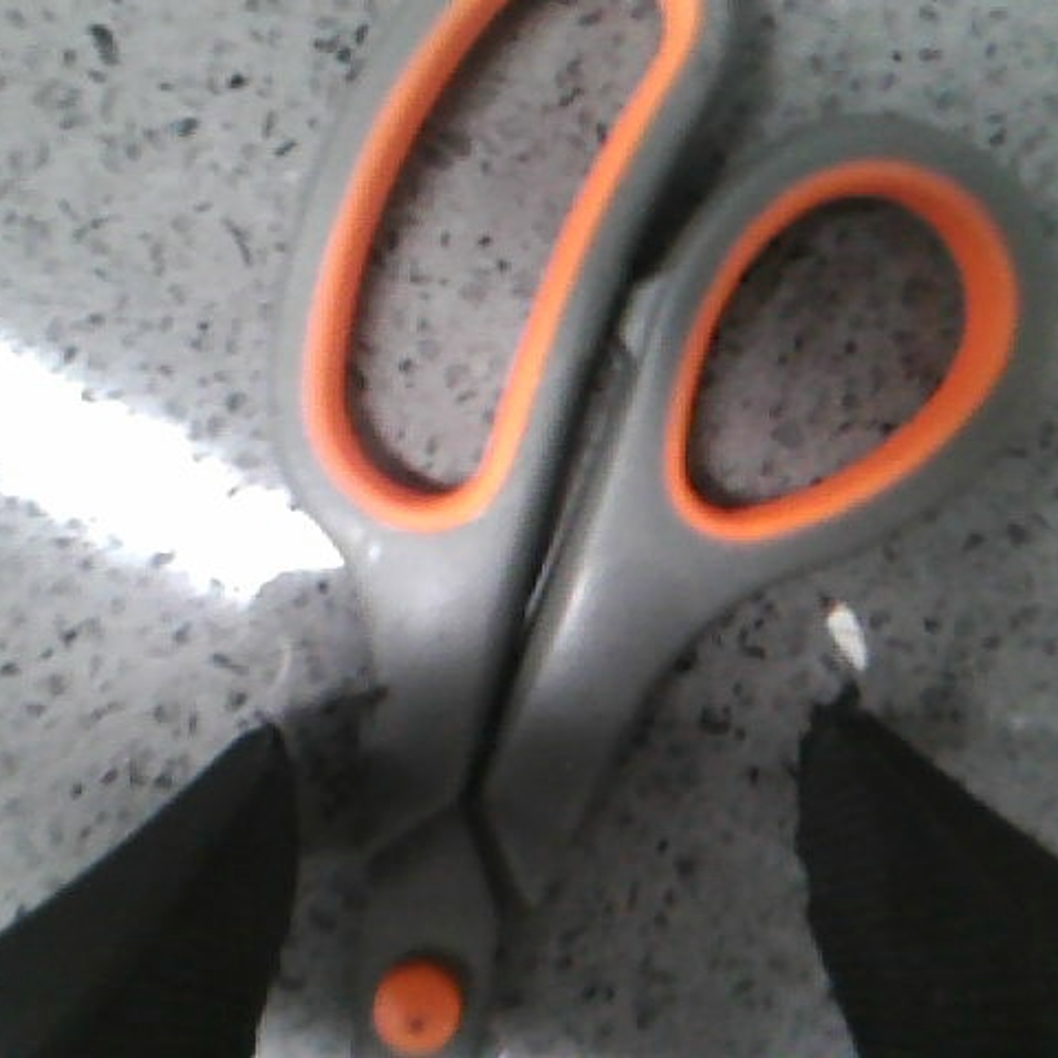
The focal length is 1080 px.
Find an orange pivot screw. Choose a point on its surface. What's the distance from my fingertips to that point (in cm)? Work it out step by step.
Where the fingertips would meet: pixel (563, 799), depth ≈ 11.7 cm
Orange pivot screw: pixel (413, 1003), depth ≈ 12.3 cm
Forward = object depth - fingertip depth = 12.3 - 11.7 = 0.6 cm
Right of the fingertips ≈ -1.7 cm
Down from the fingertips ≈ 2.4 cm
Straight-line distance = sqrt(forward^2 + right^2 + down^2) = sqrt(0.6^2 + (-1.7)^2 + 2.4^2) = 3.0 cm
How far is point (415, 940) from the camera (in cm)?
12.4
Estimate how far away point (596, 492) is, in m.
0.12
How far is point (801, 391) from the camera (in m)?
0.12
